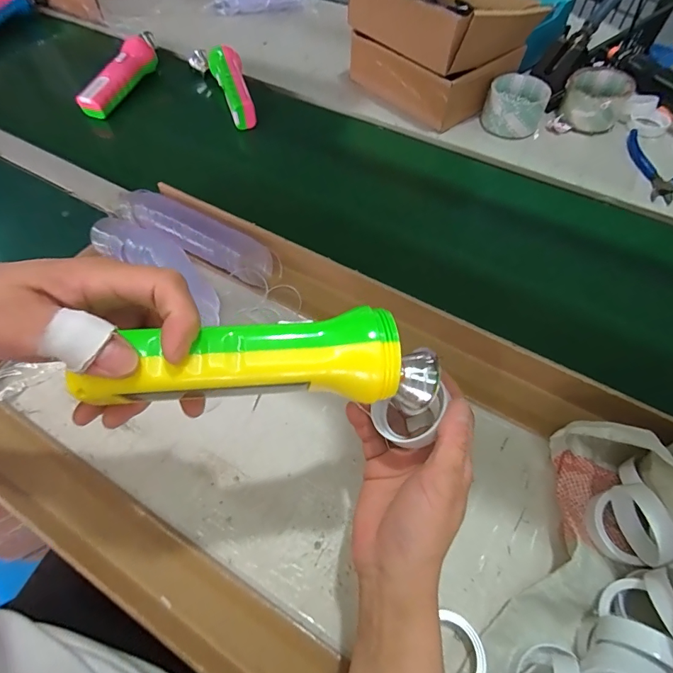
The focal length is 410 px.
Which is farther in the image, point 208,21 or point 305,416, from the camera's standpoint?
point 208,21

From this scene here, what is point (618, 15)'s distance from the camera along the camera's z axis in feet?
3.890

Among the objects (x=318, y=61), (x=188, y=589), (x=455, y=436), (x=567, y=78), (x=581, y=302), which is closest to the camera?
(x=455, y=436)

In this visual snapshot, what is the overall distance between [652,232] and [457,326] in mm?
319

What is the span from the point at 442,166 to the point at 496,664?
569 millimetres

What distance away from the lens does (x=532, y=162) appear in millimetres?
582

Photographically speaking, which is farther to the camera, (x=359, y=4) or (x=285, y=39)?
(x=285, y=39)

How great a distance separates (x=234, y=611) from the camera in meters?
0.316

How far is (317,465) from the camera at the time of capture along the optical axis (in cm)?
36.8

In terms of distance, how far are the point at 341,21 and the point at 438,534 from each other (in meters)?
0.904

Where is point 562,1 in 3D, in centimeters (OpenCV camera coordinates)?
(36.5, -54.0, 65.5)

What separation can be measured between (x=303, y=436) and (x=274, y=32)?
833 millimetres

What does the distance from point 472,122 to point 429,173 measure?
0.137 meters

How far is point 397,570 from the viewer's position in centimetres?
22.9

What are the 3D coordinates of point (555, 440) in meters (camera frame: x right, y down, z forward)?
(0.182, 0.087, 0.339)

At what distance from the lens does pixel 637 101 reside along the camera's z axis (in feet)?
2.018

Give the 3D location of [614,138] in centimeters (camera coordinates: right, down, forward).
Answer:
(41.2, -29.3, 60.1)

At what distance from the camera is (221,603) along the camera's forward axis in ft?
1.047

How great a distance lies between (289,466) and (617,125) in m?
0.680

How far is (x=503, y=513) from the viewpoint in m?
0.346

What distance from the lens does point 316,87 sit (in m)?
0.704

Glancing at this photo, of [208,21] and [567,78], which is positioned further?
[208,21]

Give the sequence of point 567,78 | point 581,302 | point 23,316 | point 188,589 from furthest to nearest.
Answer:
point 567,78
point 581,302
point 188,589
point 23,316
